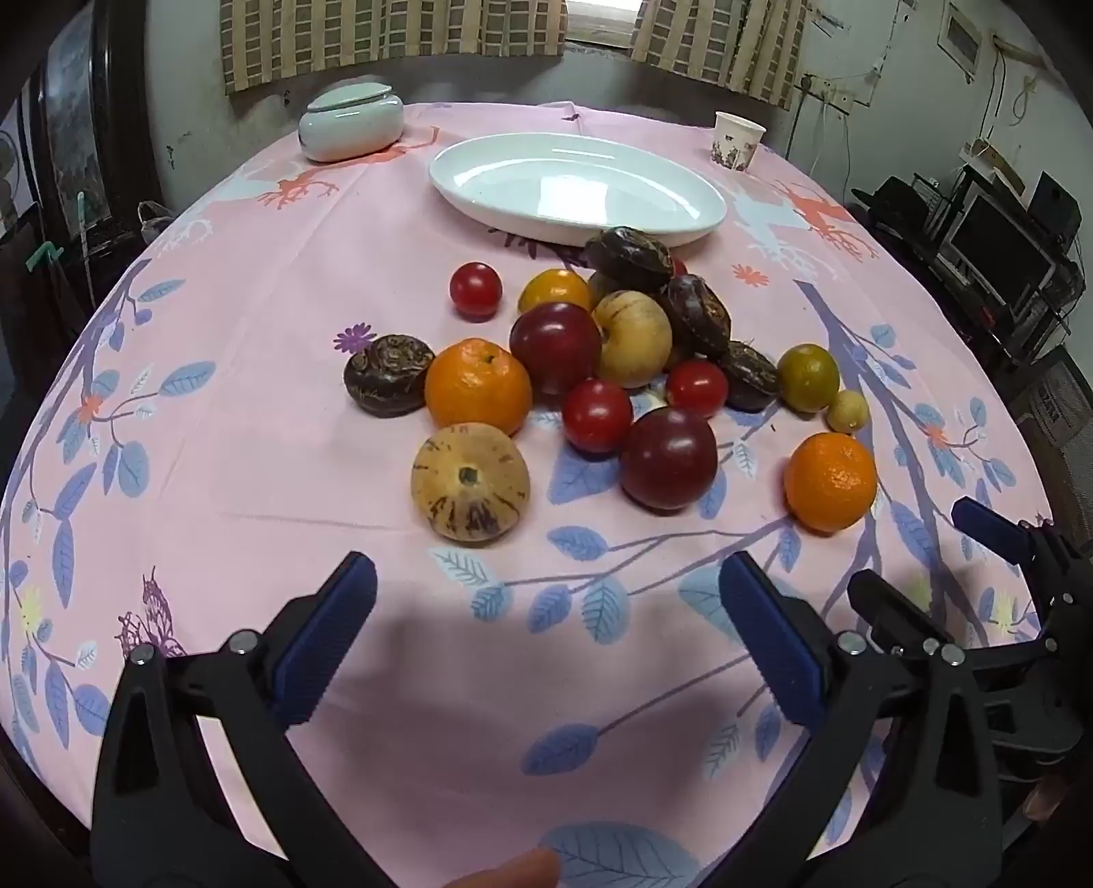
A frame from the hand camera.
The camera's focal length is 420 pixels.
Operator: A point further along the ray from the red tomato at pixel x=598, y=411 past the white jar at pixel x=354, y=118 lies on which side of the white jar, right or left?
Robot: left
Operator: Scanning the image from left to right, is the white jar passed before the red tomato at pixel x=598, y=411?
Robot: yes
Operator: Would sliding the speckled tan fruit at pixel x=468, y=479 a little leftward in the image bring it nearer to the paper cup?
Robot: no
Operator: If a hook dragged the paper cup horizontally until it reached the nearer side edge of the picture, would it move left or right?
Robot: right
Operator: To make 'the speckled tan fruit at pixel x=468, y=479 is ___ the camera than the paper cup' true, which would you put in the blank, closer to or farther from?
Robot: closer to
